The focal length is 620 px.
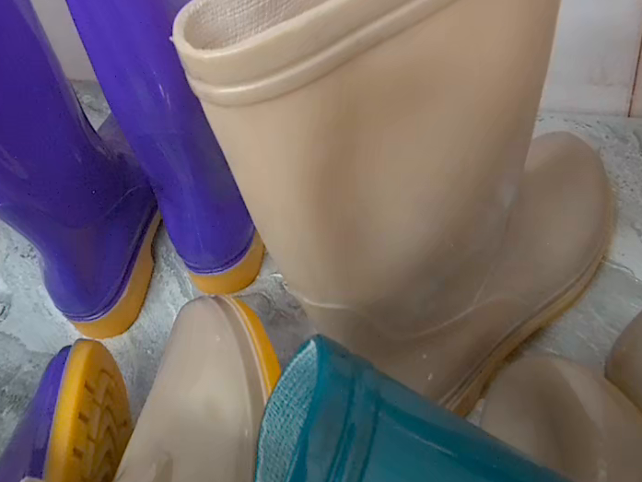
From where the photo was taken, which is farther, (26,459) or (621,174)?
(621,174)

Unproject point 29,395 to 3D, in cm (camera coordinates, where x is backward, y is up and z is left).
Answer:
(-43.5, -10.7, 21.8)

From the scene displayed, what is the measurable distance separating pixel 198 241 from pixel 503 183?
0.22m

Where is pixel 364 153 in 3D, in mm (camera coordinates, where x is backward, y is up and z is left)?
(-209, 28, -12)

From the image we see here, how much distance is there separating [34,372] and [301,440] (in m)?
0.35

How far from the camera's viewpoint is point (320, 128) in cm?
19.0

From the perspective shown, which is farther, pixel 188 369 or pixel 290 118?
pixel 188 369

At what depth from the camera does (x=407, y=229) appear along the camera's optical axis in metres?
0.25

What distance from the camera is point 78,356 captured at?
0.35 metres

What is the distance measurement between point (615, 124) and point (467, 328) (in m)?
0.26

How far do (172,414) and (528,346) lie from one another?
217 mm

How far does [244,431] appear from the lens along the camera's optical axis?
0.31 metres

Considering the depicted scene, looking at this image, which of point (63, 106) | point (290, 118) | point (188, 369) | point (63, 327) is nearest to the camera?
point (290, 118)

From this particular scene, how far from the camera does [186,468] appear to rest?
0.29 m

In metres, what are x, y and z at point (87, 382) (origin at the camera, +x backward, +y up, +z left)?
(-0.338, -0.074, 0.134)

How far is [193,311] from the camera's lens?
14.11 inches

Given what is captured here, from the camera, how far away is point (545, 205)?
401 mm

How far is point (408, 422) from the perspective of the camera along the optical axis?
0.18 meters

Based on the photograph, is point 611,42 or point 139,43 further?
point 611,42

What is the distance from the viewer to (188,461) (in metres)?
0.30

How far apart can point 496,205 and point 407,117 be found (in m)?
0.09

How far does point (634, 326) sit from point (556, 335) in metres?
0.09

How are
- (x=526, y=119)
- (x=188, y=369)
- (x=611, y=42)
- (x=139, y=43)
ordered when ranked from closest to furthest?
(x=526, y=119) < (x=139, y=43) < (x=188, y=369) < (x=611, y=42)
